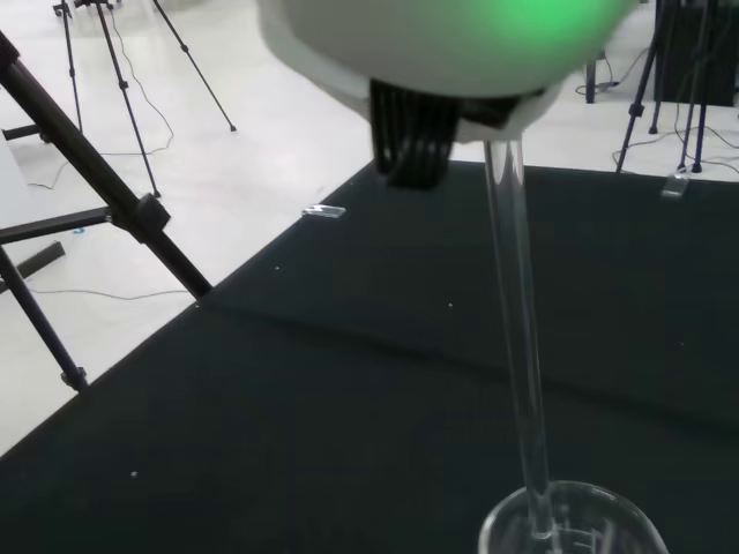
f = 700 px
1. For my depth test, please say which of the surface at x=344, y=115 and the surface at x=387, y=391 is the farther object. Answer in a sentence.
Between the surface at x=344, y=115 and the surface at x=387, y=391, the more distant from the lens is the surface at x=344, y=115.
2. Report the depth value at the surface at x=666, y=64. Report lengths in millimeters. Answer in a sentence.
The depth of the surface at x=666, y=64 is 2600mm.
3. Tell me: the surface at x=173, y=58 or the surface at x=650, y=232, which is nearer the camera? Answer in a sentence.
Between the surface at x=173, y=58 and the surface at x=650, y=232, the one closer to the camera is the surface at x=650, y=232.
